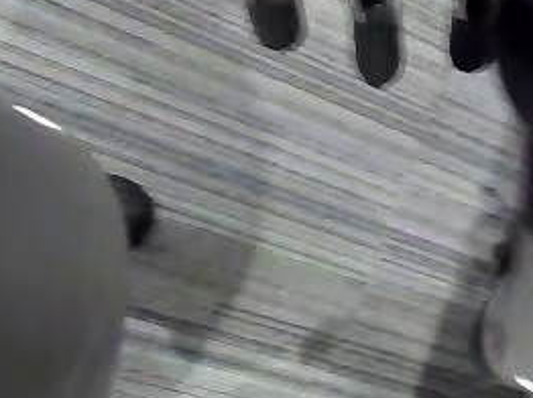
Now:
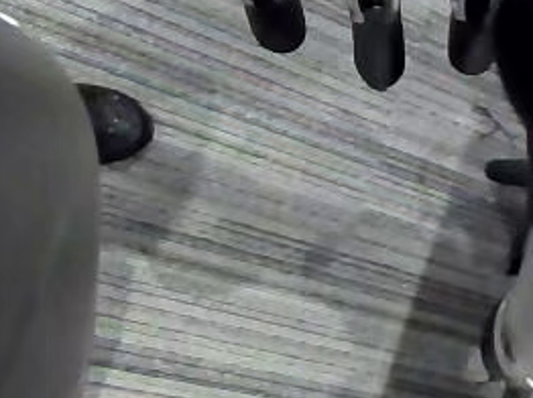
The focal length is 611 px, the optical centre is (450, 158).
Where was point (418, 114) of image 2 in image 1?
[423, 196]
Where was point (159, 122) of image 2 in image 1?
[162, 207]
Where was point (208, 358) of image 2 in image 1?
out of view
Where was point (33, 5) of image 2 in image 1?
[50, 97]
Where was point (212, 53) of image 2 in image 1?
[219, 139]
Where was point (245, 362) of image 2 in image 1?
out of view
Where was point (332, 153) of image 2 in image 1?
[334, 237]
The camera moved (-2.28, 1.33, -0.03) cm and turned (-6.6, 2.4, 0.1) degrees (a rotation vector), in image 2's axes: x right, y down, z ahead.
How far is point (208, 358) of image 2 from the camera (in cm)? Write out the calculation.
Match in image 1: out of view, so can't triangulate
Depth ~ 55.9 cm
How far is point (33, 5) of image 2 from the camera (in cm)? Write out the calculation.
Match in image 1: (50, 97)
Lens distortion: small
Corrected for the turn = (50, 97) rotated by (6.6, -2.4, -0.1) degrees = (4, 23)
Disparity in x = 4 - 33 = -29 px
Pixels from centre = 4 - 450 = -446 px
Depth = (focal length * move right - pixels from centre * move ahead) / disparity = (611 * (-2.28) - (-446) * (-0.03)) / (-29) = (-1393.08 - 13.38) / (-29) = -1406.46 / (-29) = 48.5 cm
